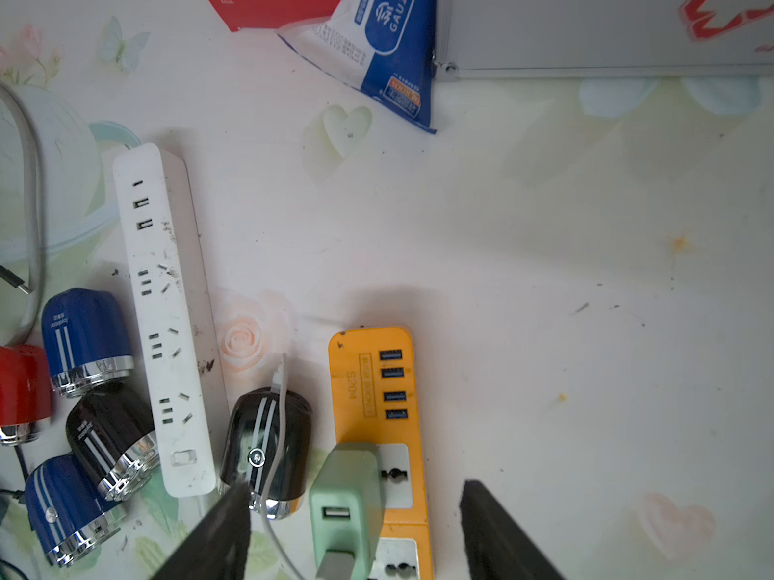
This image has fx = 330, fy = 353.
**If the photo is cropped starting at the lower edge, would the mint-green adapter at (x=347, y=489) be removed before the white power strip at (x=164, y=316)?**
Yes

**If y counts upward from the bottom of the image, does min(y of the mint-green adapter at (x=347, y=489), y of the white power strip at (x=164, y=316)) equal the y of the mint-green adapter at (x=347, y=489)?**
Yes

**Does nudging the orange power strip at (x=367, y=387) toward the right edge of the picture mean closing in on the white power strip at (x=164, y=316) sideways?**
No

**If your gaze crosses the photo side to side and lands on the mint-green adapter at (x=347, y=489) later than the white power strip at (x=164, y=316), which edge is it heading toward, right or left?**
Right

